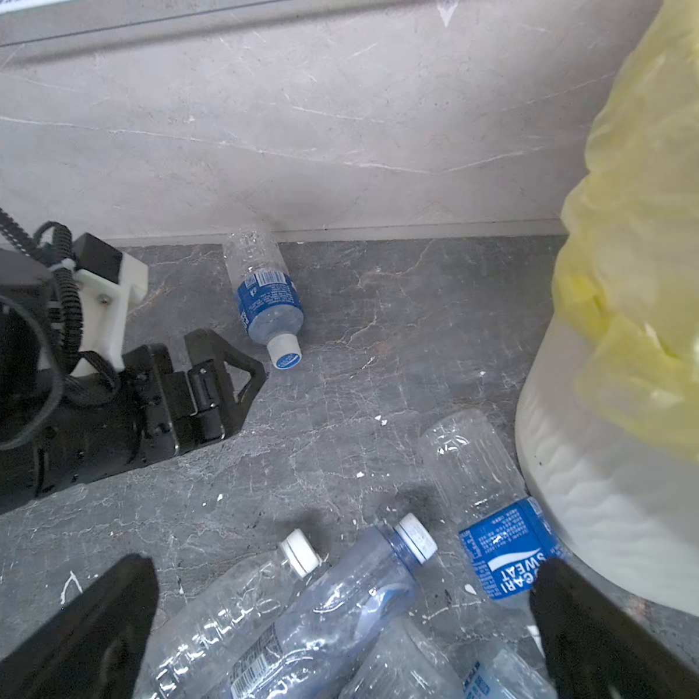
A curtain drawn across the picture starting from the right side would cover which first, the white cap at pixel <412, 532> or the bottle at pixel <269, 304>?
A. the bottle
B. the white cap
B.

If I widen the canvas only on the side where the bottle at pixel <269, 304> lies relative to the gripper, do I extend the right or left edge?
A. left
B. right
A.

Measuring in pixels up from the bottom edge of the photo, is the bottle at pixel <269, 304> at a greater height than the white cap at pixel <412, 532>?
A. yes
B. no
A.

If you slide a card upward over the picture from the bottom, which of the white cap at pixel <412, 532> or the bottle at pixel <269, 304> disappears later?
A. the bottle
B. the white cap
A.

